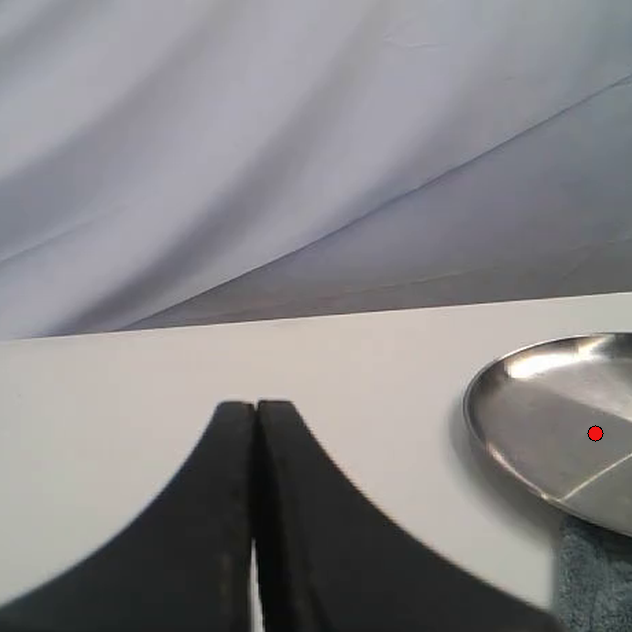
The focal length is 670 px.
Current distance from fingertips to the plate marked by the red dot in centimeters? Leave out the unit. 41.6
